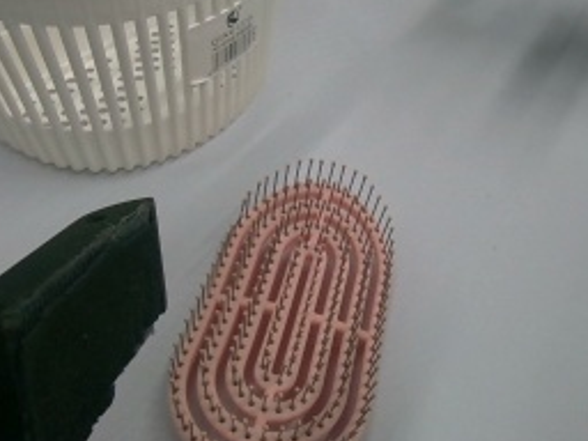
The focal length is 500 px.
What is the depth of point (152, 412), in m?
0.172
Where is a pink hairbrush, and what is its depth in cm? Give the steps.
Location: (279, 350)
Opposite edges: (199, 300), (383, 326)
Apparent span = √((383 - 199)² + (326 - 300)²) = 186 px
Real span ≈ 7.3 cm
Depth = focal length · real span / apparent span = 500 · 7.3 / 186 = 19.6 cm
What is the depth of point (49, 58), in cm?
17.4
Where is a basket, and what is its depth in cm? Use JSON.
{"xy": [93, 10], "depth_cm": 16.4}
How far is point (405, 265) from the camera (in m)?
0.230
